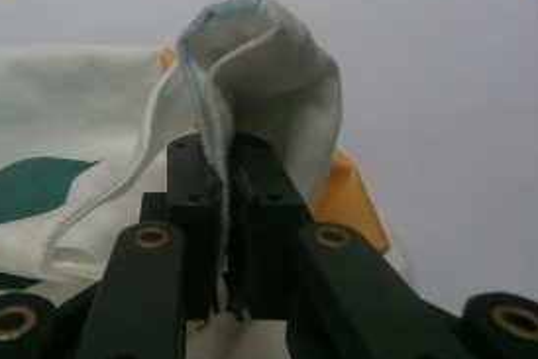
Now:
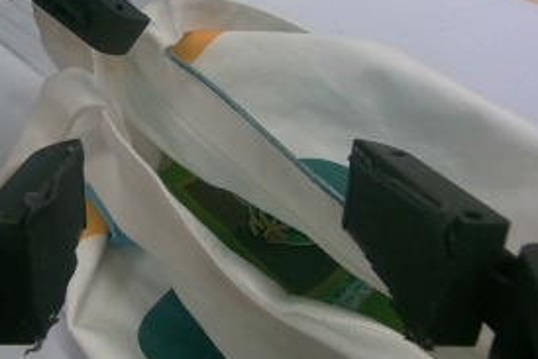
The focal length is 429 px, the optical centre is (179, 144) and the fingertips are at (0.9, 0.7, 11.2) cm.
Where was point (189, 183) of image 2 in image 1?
out of view
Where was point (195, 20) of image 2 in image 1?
out of view
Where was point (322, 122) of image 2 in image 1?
[5, 131]
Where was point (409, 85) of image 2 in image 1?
[39, 63]
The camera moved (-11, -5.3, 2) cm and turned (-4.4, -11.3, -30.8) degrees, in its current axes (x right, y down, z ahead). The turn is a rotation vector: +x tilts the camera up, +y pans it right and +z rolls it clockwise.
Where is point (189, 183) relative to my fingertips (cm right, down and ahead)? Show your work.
In image 1: out of view, so can't triangulate
Depth ≈ 24.9 cm
Right of the camera = (x - centre x) × depth / focal length = (189 - 179) × 24.9 / 429 = 0.6 cm
Down from the camera = (y - centre y) × depth / focal length = (183 - 144) × 24.9 / 429 = 2.3 cm
Offset = (right, down, depth) - fingertips = (0.6, 2.3, 24.9) - (0.9, 0.7, 11.2) = (-0.3, 1.6, 13.7) cm
Between the fingers? no
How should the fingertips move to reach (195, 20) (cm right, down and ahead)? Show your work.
In image 1: out of view, so can't triangulate
Depth ≈ 26.2 cm
Right of the camera = (x - centre x) × depth / focal length = (195 - 179) × 26.2 / 429 = 1.0 cm
Down from the camera = (y - centre y) × depth / focal length = (20 - 144) × 26.2 / 429 = -7.6 cm
Offset = (right, down, depth) - fingertips = (1.0, -7.6, 26.2) - (0.9, 0.7, 11.2) = (0.1, -8.3, 15.0) cm
Between the fingers? no
